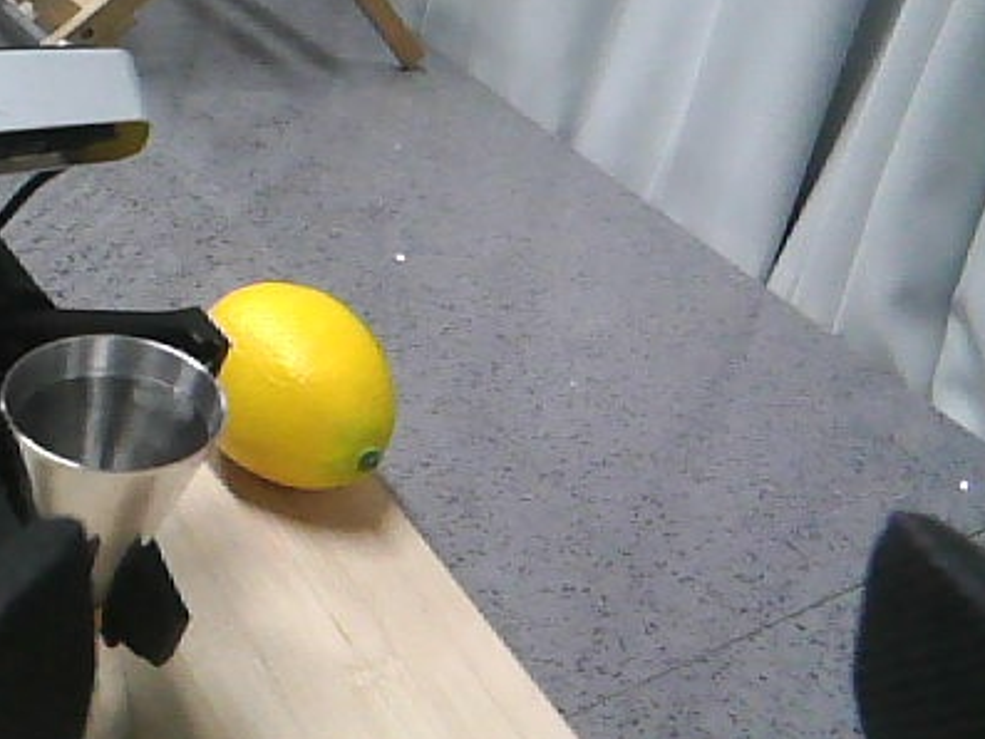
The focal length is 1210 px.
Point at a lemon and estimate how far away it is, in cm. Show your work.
Pixel: (306, 375)
Opposite edges: (295, 284), (314, 486)
Apparent size = √((314 − 295)² + (486 − 284)²) = 203 px
Real size ≈ 7.3 cm
Distance = focal length × real size ÷ apparent size = 1210 × 7.3 ÷ 203 = 43.5 cm
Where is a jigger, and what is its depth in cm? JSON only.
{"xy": [112, 417], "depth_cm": 27.0}
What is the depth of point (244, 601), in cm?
38.5
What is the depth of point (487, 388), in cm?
55.9
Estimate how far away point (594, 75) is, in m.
0.858
